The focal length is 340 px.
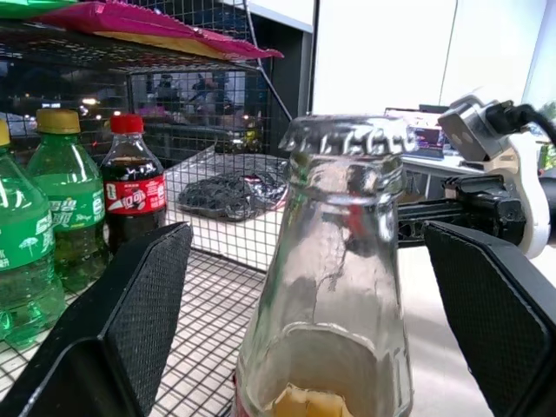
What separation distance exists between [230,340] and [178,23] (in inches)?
8.70

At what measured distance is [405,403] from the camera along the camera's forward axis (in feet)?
0.351

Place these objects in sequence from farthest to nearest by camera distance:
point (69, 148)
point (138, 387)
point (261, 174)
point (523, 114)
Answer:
point (261, 174)
point (69, 148)
point (523, 114)
point (138, 387)

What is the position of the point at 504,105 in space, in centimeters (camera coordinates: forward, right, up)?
(20.0, 13.2, 6.0)

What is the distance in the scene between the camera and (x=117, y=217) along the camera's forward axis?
0.333 meters

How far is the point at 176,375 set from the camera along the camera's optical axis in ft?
0.763

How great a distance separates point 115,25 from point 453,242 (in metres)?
0.185

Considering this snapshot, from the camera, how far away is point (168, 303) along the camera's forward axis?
0.081 metres

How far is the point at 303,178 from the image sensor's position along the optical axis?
92mm

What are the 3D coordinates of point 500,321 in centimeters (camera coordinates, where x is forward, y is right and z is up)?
(6.7, 4.4, -2.2)

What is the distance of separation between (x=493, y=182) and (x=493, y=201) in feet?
0.059

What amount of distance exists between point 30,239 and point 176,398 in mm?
150

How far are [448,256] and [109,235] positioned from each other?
0.332m

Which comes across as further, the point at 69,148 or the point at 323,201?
the point at 69,148

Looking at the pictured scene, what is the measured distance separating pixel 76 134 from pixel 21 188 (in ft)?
0.248

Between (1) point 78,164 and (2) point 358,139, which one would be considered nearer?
(2) point 358,139

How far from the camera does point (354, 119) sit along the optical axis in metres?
0.087

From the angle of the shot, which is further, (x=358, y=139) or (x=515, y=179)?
(x=515, y=179)

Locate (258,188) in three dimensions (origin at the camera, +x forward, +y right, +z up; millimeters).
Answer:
(604, -35, 34)

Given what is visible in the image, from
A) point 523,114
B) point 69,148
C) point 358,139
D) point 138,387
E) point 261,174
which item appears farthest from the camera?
point 261,174

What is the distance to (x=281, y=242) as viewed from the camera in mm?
102

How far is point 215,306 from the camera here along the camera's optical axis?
31.1 cm

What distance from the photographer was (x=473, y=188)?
201 millimetres
